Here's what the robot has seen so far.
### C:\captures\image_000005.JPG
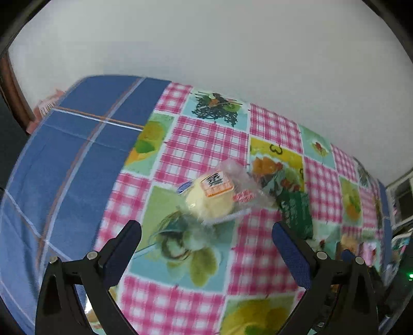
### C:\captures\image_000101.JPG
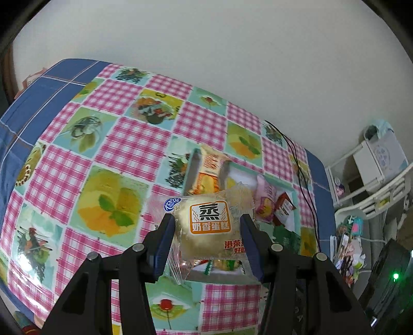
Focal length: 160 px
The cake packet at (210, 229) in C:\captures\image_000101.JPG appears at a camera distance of 108 mm.
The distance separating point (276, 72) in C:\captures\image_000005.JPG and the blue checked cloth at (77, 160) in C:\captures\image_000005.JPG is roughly 388 mm.
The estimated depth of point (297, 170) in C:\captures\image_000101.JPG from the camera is 465 mm.
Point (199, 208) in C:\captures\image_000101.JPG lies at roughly 113 mm from the camera.
